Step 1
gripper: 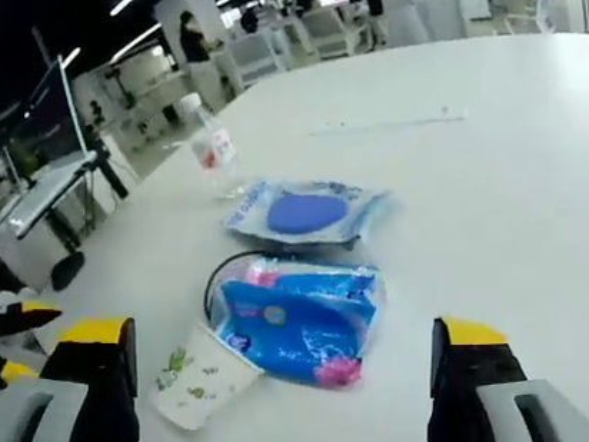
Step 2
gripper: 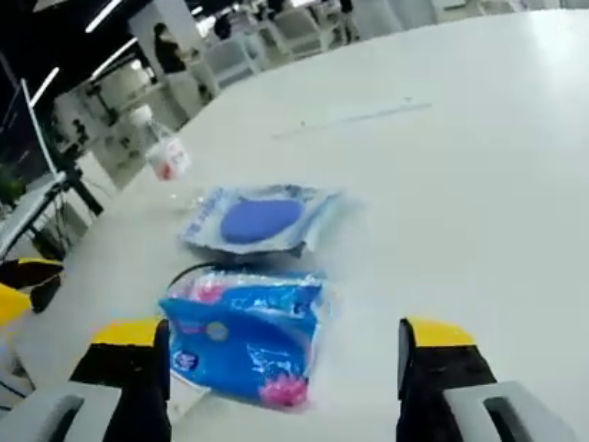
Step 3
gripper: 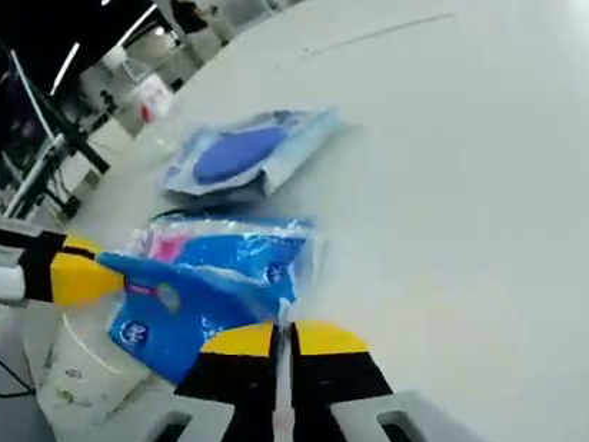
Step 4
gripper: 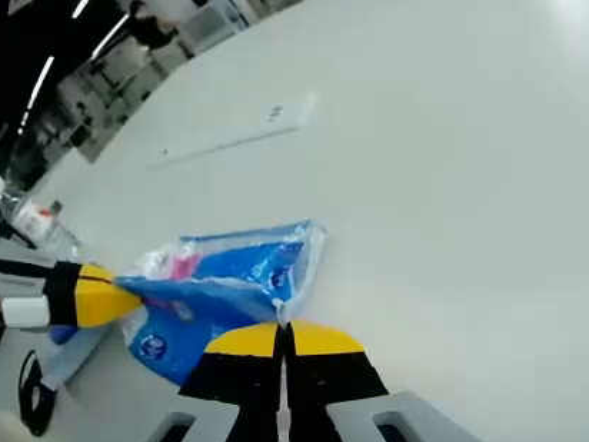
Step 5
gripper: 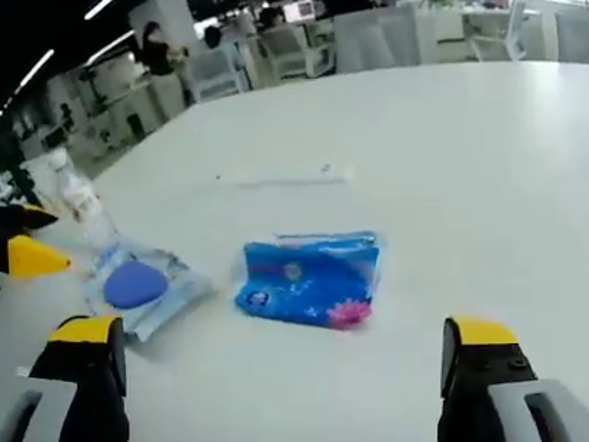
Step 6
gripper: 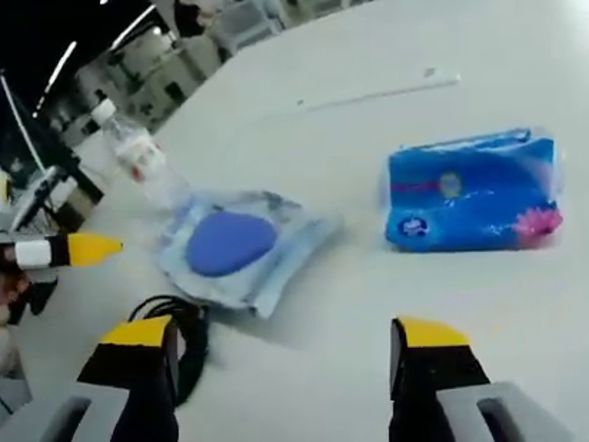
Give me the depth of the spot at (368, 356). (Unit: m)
It's about 0.169 m away.
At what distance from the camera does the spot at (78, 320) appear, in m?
0.338 m, roughly.
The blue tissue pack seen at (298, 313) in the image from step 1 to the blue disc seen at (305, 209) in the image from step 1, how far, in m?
approx 0.157 m
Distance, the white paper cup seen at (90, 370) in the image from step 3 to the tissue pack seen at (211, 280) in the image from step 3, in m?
About 0.099 m, straight-line.
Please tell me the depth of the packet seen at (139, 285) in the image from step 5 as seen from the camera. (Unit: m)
The packet seen at (139, 285) in the image from step 5 sits about 0.320 m away.
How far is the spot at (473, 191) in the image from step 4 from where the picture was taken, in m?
Roughly 0.140 m.
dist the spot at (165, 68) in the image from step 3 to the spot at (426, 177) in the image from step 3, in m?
About 4.838 m apart.
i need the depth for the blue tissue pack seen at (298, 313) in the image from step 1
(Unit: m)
It's about 0.241 m away.
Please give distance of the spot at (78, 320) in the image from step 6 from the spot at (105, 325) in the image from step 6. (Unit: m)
roughly 0.084 m
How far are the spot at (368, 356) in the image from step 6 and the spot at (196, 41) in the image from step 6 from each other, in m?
Estimated: 3.835 m.
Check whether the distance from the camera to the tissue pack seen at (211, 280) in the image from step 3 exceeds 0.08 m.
Yes
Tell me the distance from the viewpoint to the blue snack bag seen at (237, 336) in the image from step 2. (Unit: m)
0.219 m.
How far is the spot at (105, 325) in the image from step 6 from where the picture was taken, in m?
Estimated at 0.305 m.
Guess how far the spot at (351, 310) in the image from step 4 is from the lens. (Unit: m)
0.141 m.
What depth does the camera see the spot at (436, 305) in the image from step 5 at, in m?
Roughly 0.231 m from the viewpoint.
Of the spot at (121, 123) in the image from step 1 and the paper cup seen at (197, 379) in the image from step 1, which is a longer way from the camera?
I think the spot at (121, 123) in the image from step 1.
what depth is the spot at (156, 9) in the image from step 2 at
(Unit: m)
Its depth is about 3.678 m.
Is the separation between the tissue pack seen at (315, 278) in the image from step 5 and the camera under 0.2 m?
No
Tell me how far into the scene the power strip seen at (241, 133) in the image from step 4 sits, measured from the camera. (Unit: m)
Close to 0.313 m.
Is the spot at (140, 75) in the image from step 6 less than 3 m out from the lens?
No
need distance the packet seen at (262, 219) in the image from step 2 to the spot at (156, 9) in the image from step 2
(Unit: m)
Looks like 5.281 m.
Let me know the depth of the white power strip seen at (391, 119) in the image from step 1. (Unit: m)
It's 0.507 m away.
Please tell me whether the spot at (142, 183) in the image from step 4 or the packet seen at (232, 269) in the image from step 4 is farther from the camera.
The spot at (142, 183) in the image from step 4 sits farther back.
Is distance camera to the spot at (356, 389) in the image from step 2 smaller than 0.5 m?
Yes
